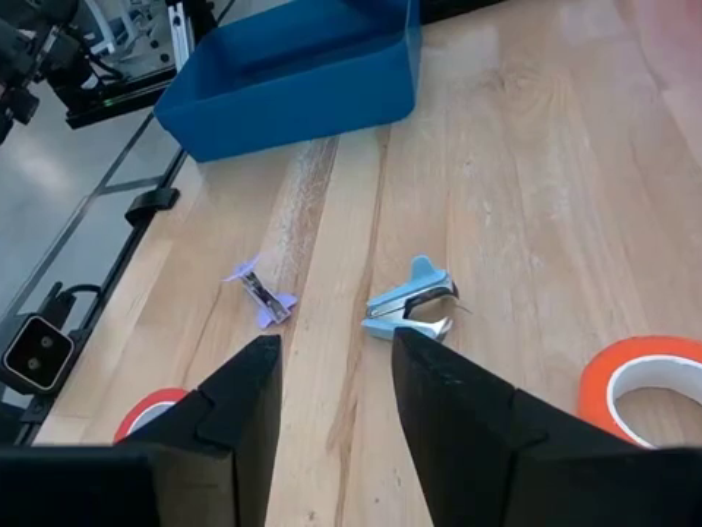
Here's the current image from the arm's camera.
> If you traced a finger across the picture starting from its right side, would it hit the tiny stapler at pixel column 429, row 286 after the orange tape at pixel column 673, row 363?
Yes.
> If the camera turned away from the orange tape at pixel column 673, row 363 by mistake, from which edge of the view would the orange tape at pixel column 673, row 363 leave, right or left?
Right.
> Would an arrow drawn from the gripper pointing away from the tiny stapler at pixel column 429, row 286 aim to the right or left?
Left.
